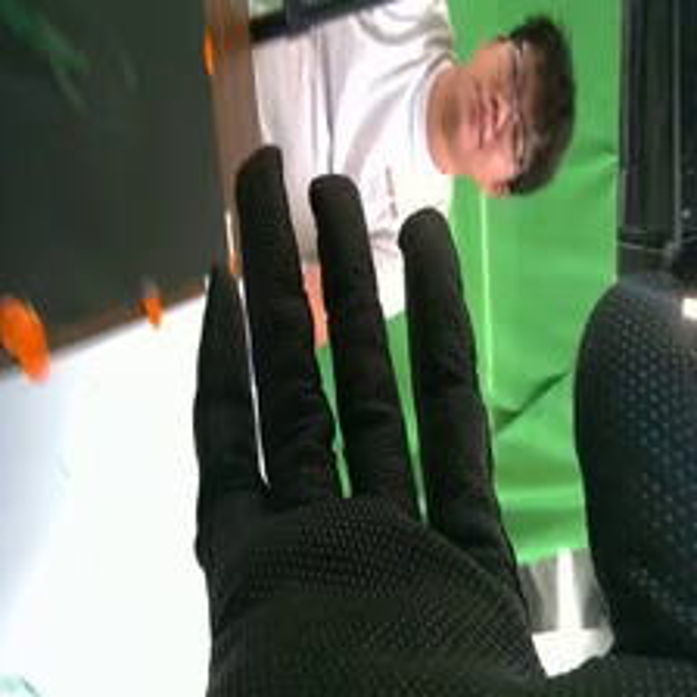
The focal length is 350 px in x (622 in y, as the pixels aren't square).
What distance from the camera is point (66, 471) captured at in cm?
16.8

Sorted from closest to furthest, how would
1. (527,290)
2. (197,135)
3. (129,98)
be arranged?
1. (129,98)
2. (197,135)
3. (527,290)

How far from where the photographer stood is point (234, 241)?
36.2 centimetres

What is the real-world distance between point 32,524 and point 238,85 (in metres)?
0.328

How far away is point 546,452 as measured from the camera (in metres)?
1.514

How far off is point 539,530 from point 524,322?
537 mm

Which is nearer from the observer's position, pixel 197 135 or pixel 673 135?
pixel 197 135

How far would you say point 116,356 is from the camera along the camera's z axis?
20.2 centimetres

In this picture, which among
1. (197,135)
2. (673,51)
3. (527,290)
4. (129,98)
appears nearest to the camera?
(129,98)

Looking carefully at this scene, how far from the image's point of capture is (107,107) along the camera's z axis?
206 millimetres

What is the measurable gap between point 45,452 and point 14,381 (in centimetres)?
2.2

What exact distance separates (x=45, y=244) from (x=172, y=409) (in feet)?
0.330

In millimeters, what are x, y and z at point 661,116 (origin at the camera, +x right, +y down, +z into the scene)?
(2026, -846, 2285)

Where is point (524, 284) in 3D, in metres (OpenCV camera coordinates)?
(0.704, -0.141, 1.431)

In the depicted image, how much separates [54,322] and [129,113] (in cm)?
9.7

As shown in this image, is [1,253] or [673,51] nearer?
[1,253]

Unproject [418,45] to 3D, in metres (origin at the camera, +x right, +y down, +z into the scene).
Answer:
(0.131, -0.332, 0.687)

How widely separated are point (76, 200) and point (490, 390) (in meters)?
1.497

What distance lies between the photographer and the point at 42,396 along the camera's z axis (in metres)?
0.158

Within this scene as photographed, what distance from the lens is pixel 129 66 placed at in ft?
0.744

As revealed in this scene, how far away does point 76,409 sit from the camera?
175 millimetres

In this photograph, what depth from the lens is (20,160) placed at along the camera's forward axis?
15.6 centimetres
